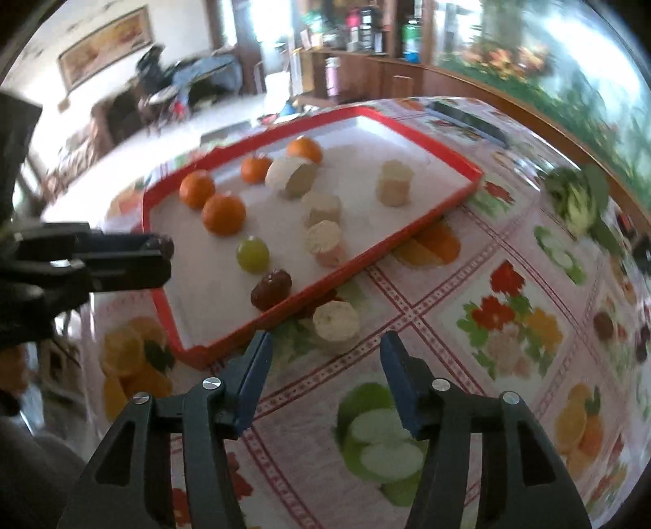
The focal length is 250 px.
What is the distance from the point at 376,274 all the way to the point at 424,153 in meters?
0.176

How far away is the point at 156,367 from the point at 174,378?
1.6cm

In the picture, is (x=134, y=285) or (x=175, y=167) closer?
(x=134, y=285)

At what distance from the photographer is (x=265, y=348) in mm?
104

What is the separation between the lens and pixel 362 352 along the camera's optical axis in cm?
14.1

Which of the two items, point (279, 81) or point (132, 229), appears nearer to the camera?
point (132, 229)

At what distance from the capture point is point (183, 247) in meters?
0.189

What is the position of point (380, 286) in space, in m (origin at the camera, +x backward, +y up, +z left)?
(-0.166, -0.010, -0.038)

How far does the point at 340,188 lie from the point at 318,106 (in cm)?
133.3

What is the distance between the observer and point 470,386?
4.80 inches

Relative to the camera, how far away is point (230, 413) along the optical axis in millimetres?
65

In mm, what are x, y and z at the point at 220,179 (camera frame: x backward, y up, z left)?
(-241, 99, 111)

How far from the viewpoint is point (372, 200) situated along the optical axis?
211 millimetres

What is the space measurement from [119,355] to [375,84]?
1571 millimetres

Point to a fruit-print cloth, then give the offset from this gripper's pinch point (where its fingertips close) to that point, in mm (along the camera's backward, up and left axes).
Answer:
[508, 326], offset (-11, -3, -132)

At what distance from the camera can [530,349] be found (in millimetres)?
128

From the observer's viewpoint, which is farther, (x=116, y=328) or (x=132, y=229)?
(x=132, y=229)

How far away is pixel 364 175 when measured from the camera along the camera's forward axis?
233mm
